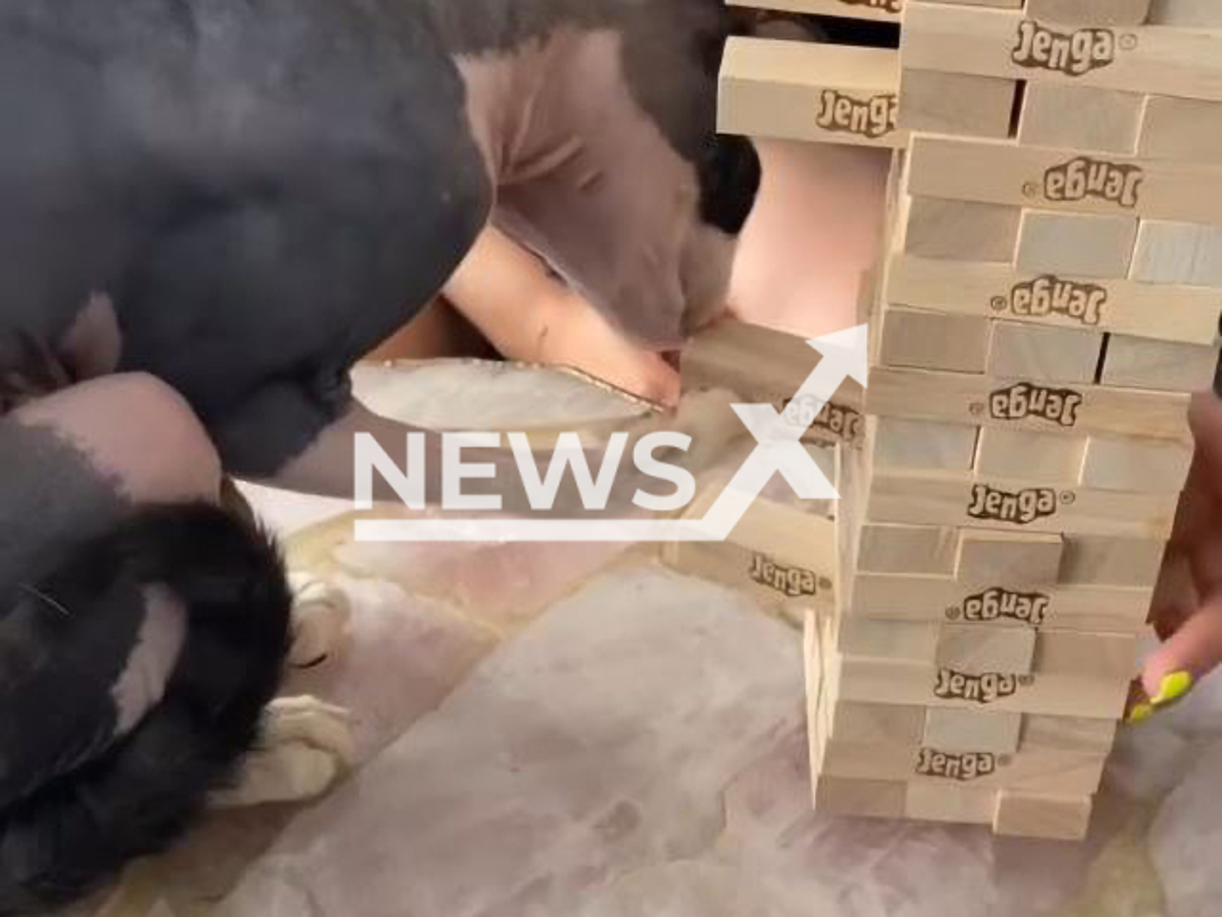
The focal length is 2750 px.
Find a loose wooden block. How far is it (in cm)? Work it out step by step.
Location: (1028, 405)
Edges: (867, 394), (1184, 417)
Span in pixels = sqrt((1184 - 867)^2 + (417 - 394)^2) = 318 px
Physical span ≈ 7.4 cm
Depth = focal length * physical span / span in pixels = 2750 * 7.4 / 318 = 64.0 cm
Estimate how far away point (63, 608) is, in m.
0.65
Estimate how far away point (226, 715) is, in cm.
70.1
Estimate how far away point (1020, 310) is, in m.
0.62
